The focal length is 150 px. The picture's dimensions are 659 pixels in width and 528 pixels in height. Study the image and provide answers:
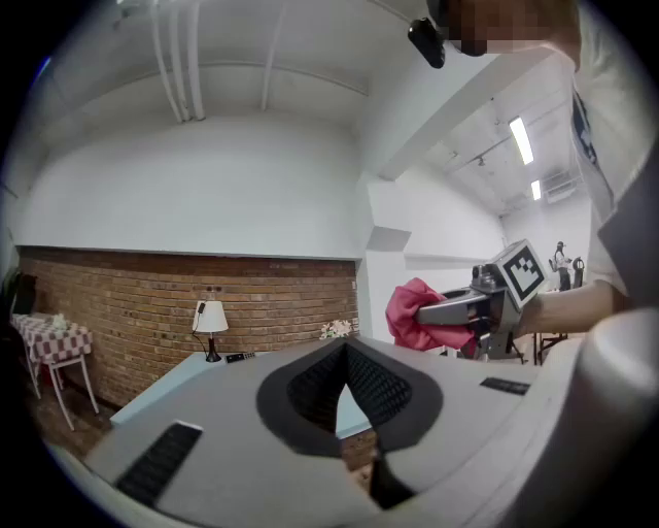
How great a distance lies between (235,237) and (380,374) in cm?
115.7

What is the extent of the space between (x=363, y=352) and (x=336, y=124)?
2.396 metres

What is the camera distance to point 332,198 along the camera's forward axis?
4.374 ft

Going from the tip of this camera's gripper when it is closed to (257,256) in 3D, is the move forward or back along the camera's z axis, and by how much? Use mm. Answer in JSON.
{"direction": "forward", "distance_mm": 896}

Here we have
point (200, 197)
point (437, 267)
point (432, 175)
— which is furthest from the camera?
point (432, 175)

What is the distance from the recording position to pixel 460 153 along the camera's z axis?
2.119 meters

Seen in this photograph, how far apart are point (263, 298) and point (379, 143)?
1.689 metres

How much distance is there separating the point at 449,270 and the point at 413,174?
4.790 ft

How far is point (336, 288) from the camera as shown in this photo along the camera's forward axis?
51.56 inches

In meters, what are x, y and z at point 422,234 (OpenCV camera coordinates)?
(1.025, -0.309, 1.690)

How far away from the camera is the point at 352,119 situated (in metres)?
1.612

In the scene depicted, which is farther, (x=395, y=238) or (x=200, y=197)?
(x=395, y=238)

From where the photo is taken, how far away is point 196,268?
0.904 metres

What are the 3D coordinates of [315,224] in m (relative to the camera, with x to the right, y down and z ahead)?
(-0.163, -0.291, 1.215)

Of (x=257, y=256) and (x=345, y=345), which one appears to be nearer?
(x=345, y=345)

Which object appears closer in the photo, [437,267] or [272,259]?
[272,259]

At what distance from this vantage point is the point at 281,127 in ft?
4.246

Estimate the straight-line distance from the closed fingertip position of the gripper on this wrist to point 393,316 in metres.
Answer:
0.108

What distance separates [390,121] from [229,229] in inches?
63.38

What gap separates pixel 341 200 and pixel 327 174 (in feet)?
0.980

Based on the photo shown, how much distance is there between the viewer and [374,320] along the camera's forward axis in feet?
3.878

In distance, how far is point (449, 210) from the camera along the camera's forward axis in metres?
2.108

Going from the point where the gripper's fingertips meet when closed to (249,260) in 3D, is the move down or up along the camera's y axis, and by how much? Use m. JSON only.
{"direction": "up", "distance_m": 0.056}

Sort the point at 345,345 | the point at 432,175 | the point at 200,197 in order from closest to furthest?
1. the point at 345,345
2. the point at 200,197
3. the point at 432,175

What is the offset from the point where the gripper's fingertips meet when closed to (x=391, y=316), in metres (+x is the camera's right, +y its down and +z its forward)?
(0.066, 0.021, 0.084)

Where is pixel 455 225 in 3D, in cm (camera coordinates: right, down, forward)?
(191.3, -56.6, 209.9)

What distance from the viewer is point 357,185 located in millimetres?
1362
